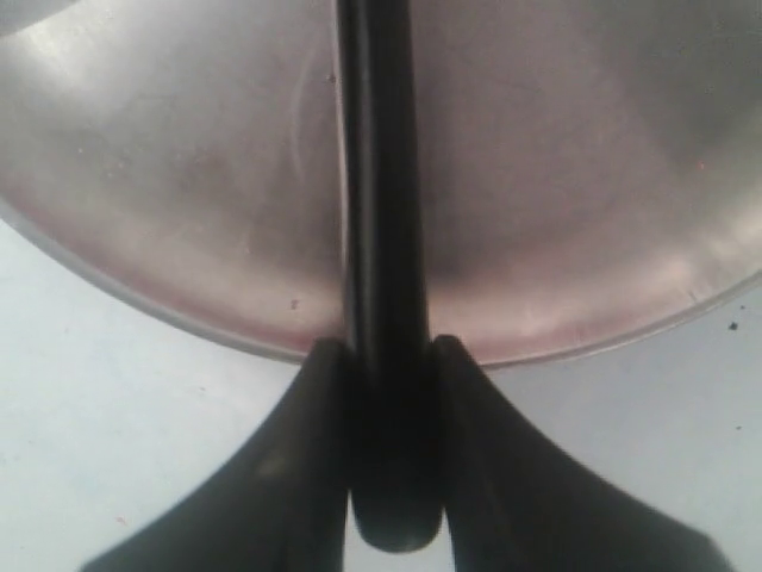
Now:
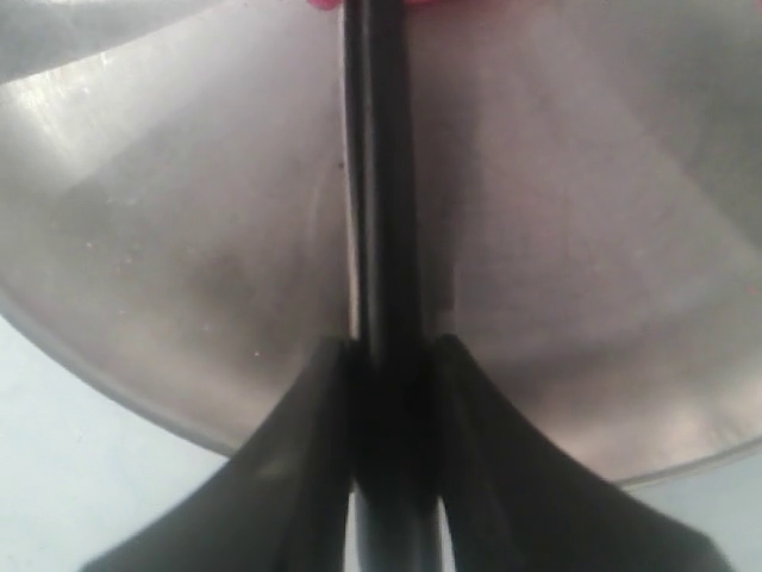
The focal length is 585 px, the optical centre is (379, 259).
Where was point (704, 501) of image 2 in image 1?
[647, 386]
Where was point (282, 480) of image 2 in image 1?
on the gripper
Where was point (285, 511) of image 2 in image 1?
on the gripper
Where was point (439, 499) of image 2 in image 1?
on the gripper
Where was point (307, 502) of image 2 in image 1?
on the gripper
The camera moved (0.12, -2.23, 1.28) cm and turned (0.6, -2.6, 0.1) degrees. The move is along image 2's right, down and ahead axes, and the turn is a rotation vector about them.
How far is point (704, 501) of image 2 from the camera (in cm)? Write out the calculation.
Match in image 1: (647, 386)
Lens distortion: small
Corrected for the turn = (647, 386) rotated by (-0.6, 2.6, -0.1) degrees = (681, 395)
Parallax in y = 395 - 501 = -106 px
Pixels from centre = 395 - 259 = 136 px
Depth = (focal length × move down - pixels from centre × move ahead) / parallax = (585 × (-2.23) - 136 × 1.28) / (-106) = (-1304.55 - 174.08) / (-106) = -1478.63 / (-106) = 13.9 cm
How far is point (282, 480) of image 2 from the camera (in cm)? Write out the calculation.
Match in image 1: it moves with the camera, so can't triangulate
Depth by eye ≈ 7.4 cm
